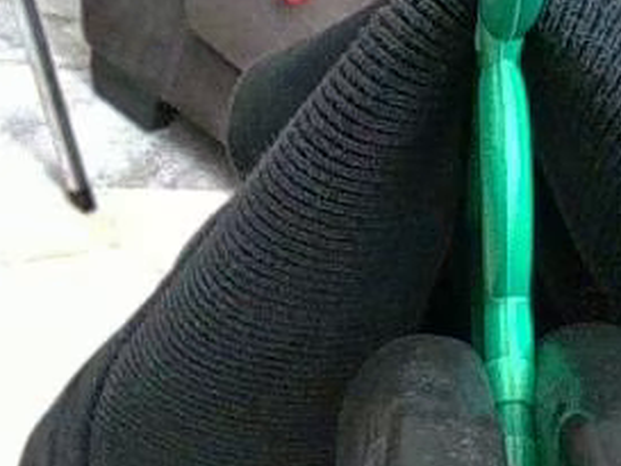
**Where along the depth axis is the knit garment at column 276, row 346, counting from the camera in millimetres?**
113

**Tell which is farther away: pixel column 385, row 303 or pixel column 60, row 262.**
pixel column 60, row 262

**Which of these two is further from the camera: pixel column 121, row 207, pixel column 303, row 251?**
pixel column 121, row 207

